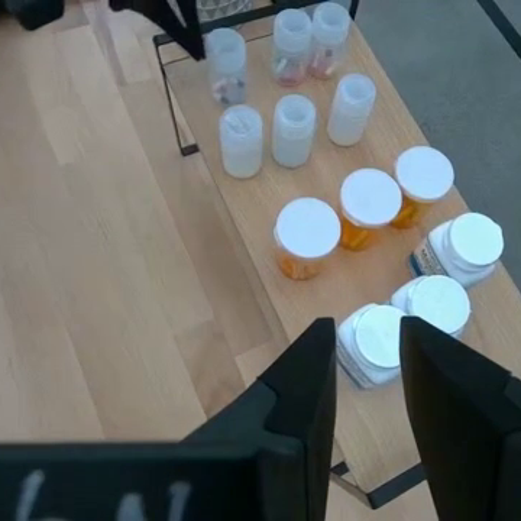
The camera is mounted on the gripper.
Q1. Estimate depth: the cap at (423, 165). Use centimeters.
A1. Estimated at 35.8 cm.

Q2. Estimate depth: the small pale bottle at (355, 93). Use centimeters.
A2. Estimated at 38.7 cm.

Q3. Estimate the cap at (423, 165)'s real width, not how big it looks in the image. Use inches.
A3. 1.8 in wide.

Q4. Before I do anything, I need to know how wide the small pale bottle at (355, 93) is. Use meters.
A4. Best guess: 0.031 m.

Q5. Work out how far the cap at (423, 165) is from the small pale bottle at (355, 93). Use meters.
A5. Around 0.087 m.

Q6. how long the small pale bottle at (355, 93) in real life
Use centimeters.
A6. My estimate is 6.0 cm.

